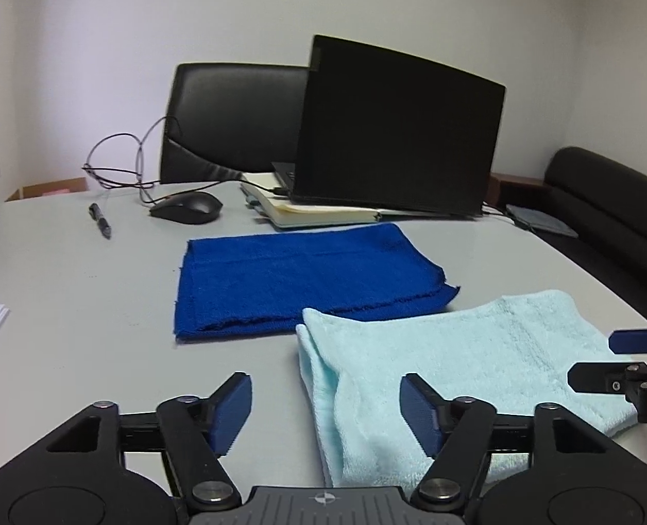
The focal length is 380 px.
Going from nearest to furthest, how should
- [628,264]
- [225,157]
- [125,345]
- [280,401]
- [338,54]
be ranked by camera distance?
[280,401] < [125,345] < [338,54] < [225,157] < [628,264]

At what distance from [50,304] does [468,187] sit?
571 mm

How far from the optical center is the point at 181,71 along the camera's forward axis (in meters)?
0.88

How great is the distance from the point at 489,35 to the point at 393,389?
2226mm

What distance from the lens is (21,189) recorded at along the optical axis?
1.43 m

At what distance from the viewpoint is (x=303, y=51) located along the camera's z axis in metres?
1.59

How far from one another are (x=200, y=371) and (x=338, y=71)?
0.38 m

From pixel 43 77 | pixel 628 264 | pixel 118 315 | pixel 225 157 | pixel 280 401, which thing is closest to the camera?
pixel 280 401

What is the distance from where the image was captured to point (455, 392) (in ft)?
0.78

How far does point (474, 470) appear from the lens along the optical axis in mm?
65

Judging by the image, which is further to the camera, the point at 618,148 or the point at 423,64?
the point at 618,148

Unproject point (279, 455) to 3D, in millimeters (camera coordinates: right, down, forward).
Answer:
(-25, 107, 196)

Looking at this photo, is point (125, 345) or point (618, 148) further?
point (618, 148)

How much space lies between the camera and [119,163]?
5.161ft

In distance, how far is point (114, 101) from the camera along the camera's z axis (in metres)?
1.44

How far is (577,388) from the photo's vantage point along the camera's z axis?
7.54 inches

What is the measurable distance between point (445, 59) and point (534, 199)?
97.8 cm

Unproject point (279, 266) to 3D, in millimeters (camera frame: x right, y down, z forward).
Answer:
(-43, 4, 384)

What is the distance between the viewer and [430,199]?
1.821 ft

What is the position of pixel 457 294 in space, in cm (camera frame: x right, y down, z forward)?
(12.4, 2.8, 34.4)

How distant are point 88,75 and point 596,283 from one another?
188.8 cm

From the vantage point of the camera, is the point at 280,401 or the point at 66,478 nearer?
the point at 66,478

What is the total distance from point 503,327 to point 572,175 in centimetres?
221.8
